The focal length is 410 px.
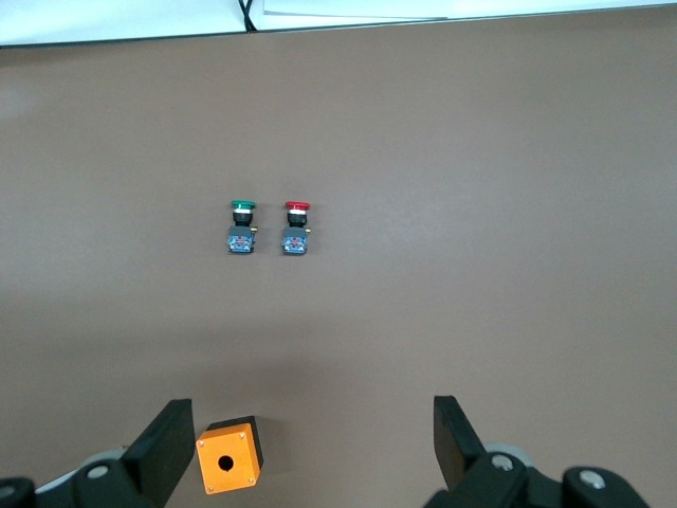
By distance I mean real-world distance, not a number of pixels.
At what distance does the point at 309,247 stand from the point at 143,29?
426 millimetres

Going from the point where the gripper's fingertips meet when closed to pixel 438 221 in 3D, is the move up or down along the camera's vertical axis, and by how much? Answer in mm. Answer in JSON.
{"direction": "up", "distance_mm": 113}

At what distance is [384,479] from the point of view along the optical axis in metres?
0.64

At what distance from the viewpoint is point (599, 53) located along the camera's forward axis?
0.64 meters

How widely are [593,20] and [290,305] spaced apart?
2.135ft

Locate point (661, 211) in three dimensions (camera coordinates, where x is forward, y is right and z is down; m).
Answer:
(0.633, 0.501, -0.070)

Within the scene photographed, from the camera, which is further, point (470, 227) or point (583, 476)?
point (470, 227)

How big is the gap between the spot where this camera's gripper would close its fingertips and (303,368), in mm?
490

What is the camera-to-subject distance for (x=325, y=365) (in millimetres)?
637

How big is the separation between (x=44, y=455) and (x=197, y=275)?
1.214 ft

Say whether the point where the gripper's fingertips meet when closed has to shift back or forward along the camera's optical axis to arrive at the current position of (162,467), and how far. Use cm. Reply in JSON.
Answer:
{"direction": "back", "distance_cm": 4.1}

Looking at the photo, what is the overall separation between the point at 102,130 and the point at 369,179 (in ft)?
1.41

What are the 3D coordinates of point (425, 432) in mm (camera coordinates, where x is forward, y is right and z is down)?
(635, 132, 275)

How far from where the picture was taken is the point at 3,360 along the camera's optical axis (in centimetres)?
63.8

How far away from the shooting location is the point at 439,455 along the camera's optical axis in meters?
0.14

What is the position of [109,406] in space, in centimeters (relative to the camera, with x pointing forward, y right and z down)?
(63.7, -36.4, 23.8)

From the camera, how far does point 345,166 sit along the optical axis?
0.64m

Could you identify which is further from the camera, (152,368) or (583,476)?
(152,368)

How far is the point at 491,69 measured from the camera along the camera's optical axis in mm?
636

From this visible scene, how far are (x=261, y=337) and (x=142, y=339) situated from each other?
0.19 m

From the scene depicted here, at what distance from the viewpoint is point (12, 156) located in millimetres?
641

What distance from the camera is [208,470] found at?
0.57 metres

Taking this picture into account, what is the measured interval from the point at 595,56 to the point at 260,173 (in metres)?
0.55

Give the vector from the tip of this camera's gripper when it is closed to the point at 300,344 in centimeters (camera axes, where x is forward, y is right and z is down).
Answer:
(47.4, -5.1, 7.8)
